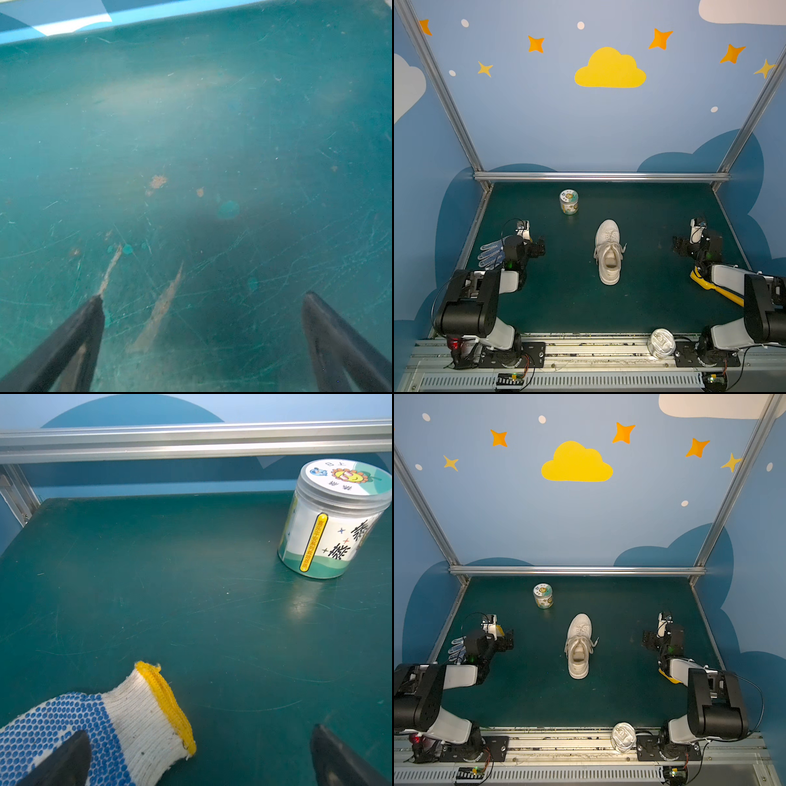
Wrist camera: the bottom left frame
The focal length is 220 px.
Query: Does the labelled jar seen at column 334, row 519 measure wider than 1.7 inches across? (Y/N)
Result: Y
